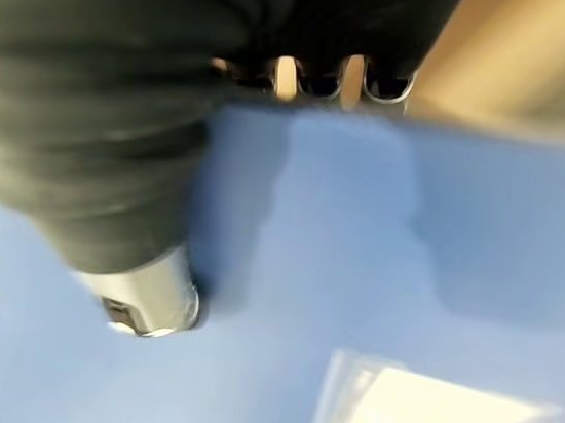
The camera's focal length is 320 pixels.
How far is pixel column 102, row 287 located from pixel column 398, row 196? Give it in inches. Roughly is fine. -> about 3 inches
Depth of pixel column 524, row 266 from the viewer? Give it in inches. Roughly is fine. -> about 3 inches
What's the camera depth reading for pixel column 223, row 392? Give it in inches. Roughly is fine. -> about 4 inches
Calculate the distance from pixel column 191, row 388 to pixel column 267, row 404. Give it in inches. Roughly is fine. -> about 1 inch
